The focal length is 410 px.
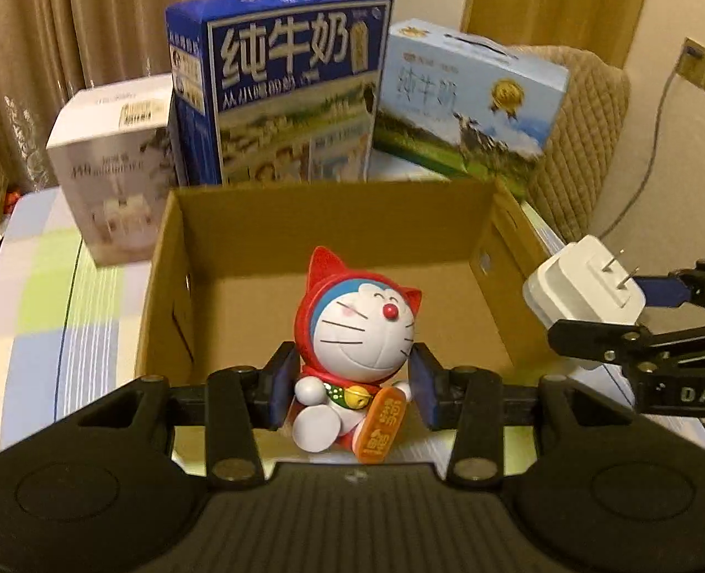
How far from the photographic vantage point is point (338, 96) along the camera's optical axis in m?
0.418

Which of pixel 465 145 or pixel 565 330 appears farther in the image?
pixel 465 145

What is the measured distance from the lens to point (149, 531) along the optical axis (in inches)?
1.77

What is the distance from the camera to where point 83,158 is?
32.4 cm

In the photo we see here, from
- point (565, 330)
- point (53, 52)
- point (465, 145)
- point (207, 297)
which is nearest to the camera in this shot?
point (565, 330)

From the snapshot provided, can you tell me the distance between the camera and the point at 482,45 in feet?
1.645

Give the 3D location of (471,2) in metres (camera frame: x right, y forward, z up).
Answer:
(0.193, 0.527, 0.453)

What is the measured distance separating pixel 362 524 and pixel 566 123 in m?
0.883

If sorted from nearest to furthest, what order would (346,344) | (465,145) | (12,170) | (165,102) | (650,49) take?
(346,344) < (165,102) < (465,145) < (650,49) < (12,170)

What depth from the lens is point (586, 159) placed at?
0.815 metres

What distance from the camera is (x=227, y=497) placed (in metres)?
0.056

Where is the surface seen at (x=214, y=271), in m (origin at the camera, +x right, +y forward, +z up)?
(-0.151, 0.433, 0.014)

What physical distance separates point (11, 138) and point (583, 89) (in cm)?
176.9

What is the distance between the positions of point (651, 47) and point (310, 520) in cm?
106.3

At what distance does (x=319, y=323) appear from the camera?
134 mm

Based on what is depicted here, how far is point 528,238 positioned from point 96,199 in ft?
1.430

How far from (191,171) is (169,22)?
169 millimetres

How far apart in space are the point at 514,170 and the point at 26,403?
684 mm

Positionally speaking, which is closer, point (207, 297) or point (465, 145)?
point (207, 297)

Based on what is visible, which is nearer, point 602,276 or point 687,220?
point 602,276

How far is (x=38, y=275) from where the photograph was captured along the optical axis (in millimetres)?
414

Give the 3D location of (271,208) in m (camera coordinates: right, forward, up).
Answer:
(-0.076, 0.380, 0.073)

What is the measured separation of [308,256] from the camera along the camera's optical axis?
443 mm
